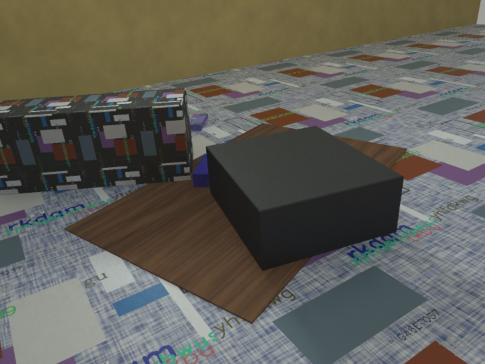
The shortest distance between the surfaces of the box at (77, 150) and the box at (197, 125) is 10 cm.
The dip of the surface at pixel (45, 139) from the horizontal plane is 90 deg.
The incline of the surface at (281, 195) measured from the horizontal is 0 deg.
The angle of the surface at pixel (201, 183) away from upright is 0 deg.
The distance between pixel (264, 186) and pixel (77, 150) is 24 cm.
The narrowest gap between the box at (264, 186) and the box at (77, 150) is 4 cm.
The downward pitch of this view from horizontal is 27 deg.
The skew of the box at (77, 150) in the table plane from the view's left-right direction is 4 deg.
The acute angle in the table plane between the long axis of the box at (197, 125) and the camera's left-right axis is 82 deg.
